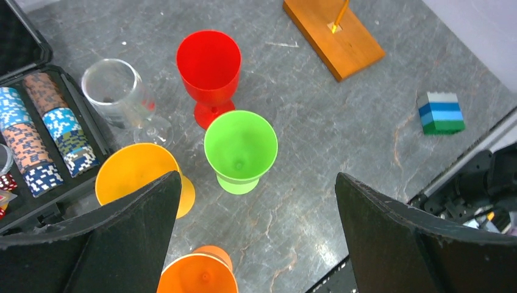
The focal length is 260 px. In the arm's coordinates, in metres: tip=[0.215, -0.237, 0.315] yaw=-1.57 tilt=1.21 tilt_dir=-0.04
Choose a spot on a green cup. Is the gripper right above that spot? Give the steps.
Green cup: pixel (241, 141)
Where the gripper would land: (241, 217)
Gap right in the picture: about -0.005 m
Gap up in the picture: about 0.098 m
Picture right, in the arm's axes = (cos(yaw), sin(yaw)) = (cos(-1.57), sin(-1.57)) = (0.001, -1.000)
Picture up, in the arm's axes = (-sin(yaw), cos(yaw)) = (1.000, 0.001)
Move = gap right * picture right + gap up * picture up = -0.005 * (0.001, -1.000) + 0.098 * (1.000, 0.001) = (0.098, 0.005) m
Target = tip + move = (0.215, -0.237) + (0.098, 0.005) = (0.313, -0.232) m
Length of the move = sqrt(0.098^2 + 0.005^2) = 0.098 m
Lined up (within 0.02 m)? 0.098 >= 0.02, so no
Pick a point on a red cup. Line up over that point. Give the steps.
Red cup: pixel (209, 52)
Where the gripper would land: (241, 217)
Gap right in the picture: about -0.053 m
Gap up in the picture: about 0.212 m
Picture right, in the arm's axes = (cos(yaw), sin(yaw)) = (cos(-1.57), sin(-1.57)) = (0.001, -1.000)
Picture up, in the arm's axes = (-sin(yaw), cos(yaw)) = (1.000, 0.001)
Move = gap right * picture right + gap up * picture up = -0.053 * (0.001, -1.000) + 0.212 * (1.000, 0.001) = (0.212, 0.053) m
Target = tip + move = (0.215, -0.237) + (0.212, 0.053) = (0.427, -0.184) m
Length of the move = sqrt(0.212^2 + 0.053^2) = 0.219 m
Already lined up (within 0.02 m)? 0.219 >= 0.02, so no
